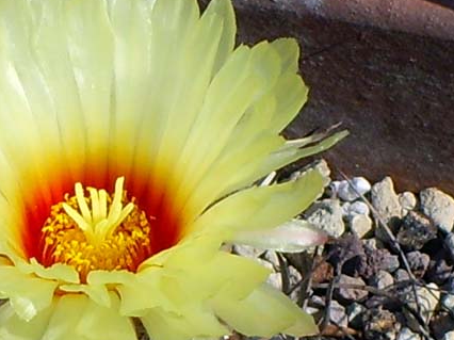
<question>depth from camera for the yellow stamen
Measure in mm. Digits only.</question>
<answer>274</answer>
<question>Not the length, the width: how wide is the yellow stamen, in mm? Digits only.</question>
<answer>15</answer>
